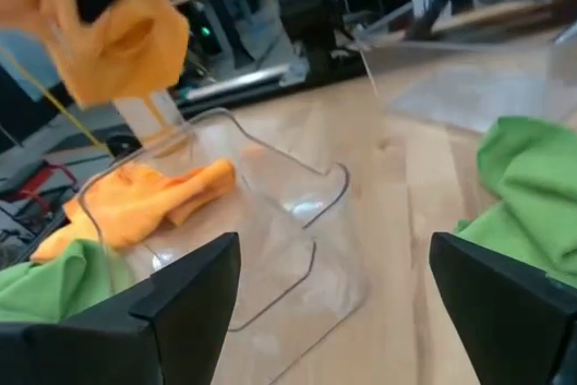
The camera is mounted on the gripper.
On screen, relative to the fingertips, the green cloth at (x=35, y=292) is lower.
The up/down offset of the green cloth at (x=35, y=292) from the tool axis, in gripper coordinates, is 15.4 cm down.
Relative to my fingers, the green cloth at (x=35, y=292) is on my left.
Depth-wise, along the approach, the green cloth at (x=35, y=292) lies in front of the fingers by 19.1 cm.
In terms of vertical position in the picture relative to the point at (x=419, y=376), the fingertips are further up.
